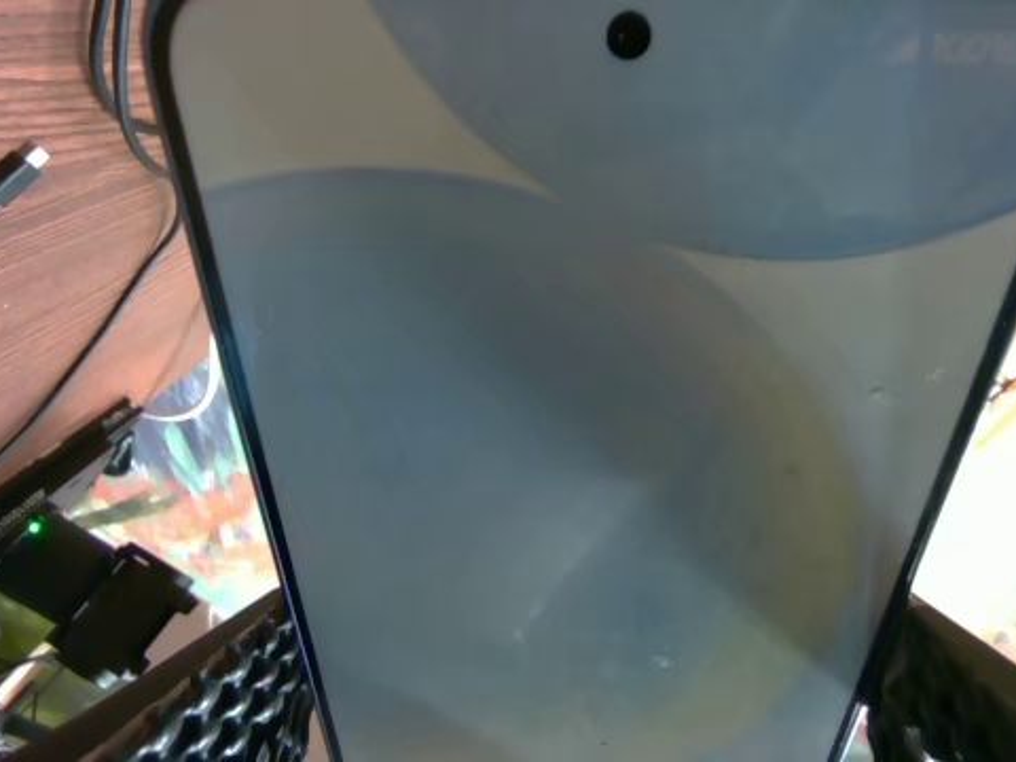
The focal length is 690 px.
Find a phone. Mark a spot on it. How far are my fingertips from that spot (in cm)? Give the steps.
Where the fingertips would meet: pixel (558, 626), depth ≈ 9.5 cm
Phone: pixel (585, 382), depth ≈ 6.9 cm
Ahead = object depth - fingertip depth = 6.9 - 9.5 = -2.6 cm
Right of the fingertips ≈ 0.3 cm
Down from the fingertips ≈ -3.4 cm
Total distance = sqrt(ahead^2 + right^2 + down^2) = sqrt((-2.6)^2 + 0.3^2 + (-3.4)^2) = 4.3 cm
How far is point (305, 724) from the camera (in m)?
0.082
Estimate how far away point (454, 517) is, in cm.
7.7
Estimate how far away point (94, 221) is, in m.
0.354
